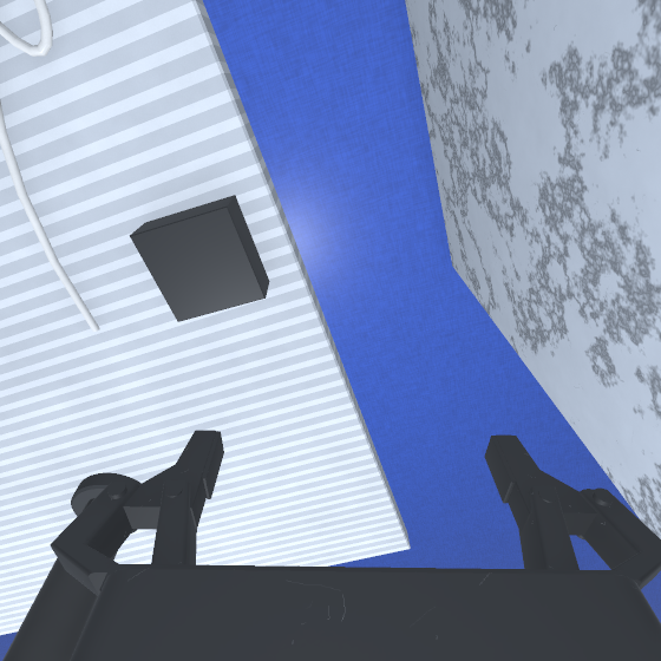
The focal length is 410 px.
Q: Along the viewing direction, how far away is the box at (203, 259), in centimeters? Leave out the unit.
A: 31.5
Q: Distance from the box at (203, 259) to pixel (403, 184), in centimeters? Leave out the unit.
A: 96.0
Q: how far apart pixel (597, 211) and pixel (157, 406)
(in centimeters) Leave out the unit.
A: 51.7
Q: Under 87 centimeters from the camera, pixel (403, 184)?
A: no
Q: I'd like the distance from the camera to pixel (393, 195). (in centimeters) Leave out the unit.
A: 116.7
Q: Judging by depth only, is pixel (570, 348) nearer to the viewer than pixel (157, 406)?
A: no
